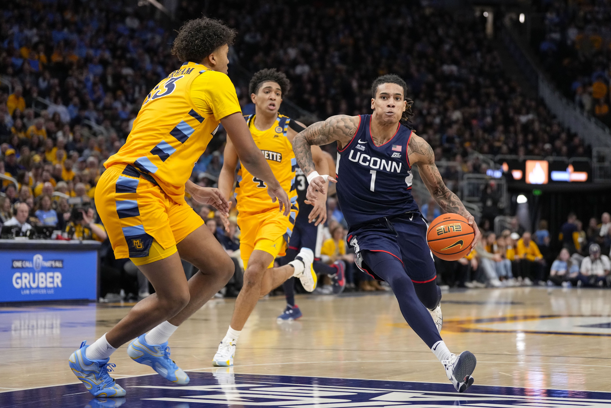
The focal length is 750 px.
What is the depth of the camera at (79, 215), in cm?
1173.4
